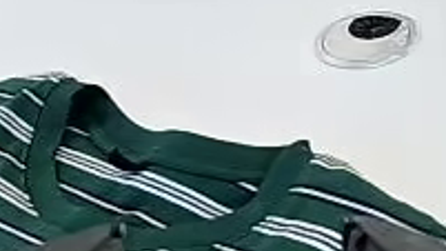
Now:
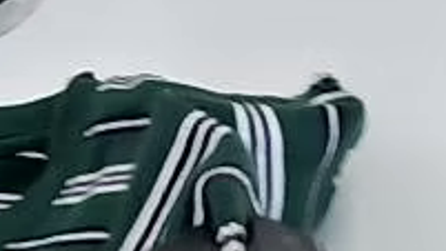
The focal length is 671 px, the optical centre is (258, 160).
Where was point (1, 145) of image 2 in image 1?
moved
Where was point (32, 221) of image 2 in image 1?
moved
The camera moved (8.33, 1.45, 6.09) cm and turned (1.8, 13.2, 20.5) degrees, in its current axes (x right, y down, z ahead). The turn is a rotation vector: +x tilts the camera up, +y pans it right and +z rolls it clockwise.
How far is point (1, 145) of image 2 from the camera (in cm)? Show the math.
Match in image 1: it moved, so can't triangulate
Depth ≈ 21.0 cm
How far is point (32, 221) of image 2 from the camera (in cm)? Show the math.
Match in image 1: it moved, so can't triangulate
Depth ≈ 18.5 cm
